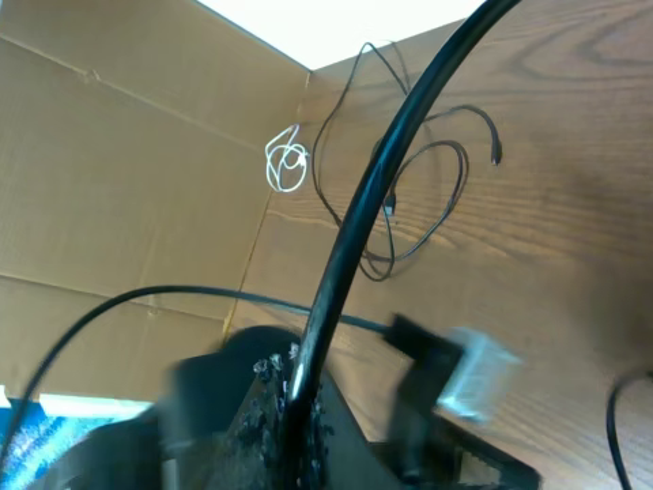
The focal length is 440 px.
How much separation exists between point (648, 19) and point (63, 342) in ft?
3.187

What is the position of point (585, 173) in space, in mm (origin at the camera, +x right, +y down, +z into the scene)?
(268, -75, 484)

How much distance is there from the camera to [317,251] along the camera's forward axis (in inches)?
31.42

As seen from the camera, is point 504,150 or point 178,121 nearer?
point 504,150

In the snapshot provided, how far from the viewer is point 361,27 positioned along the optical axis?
31.25 inches

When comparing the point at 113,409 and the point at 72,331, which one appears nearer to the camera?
the point at 72,331

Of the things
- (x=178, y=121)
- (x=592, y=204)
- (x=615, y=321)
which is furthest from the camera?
(x=178, y=121)

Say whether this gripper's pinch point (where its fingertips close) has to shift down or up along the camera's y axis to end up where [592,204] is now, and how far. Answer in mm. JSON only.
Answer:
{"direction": "up", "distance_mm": 75}

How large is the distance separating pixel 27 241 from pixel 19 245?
0.015 meters

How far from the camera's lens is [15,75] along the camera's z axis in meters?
0.687

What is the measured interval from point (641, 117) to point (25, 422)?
1.035 metres

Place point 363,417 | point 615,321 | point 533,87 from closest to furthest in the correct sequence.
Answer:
point 615,321 < point 533,87 < point 363,417

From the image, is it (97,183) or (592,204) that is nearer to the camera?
(592,204)

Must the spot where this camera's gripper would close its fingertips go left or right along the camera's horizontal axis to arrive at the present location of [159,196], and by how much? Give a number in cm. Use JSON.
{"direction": "left", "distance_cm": 32.4}

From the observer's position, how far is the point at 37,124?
2.346ft

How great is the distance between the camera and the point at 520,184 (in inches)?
21.12

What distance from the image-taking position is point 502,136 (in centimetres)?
57.4

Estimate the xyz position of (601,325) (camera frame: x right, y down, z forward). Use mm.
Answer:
(254, 75, 434)

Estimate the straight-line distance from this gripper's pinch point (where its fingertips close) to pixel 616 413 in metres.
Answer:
0.423

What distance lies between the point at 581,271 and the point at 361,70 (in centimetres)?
56.5

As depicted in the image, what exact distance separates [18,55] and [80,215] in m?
0.285

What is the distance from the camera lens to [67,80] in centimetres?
73.1

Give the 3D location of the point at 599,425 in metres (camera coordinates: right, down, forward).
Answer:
(0.241, 0.160, 0.414)

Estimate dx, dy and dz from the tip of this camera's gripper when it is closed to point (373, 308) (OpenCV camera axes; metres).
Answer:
(0.076, 0.058, 0.564)

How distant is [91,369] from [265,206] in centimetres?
49.1

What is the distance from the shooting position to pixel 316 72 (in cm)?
98.3

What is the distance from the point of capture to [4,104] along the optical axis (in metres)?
0.685
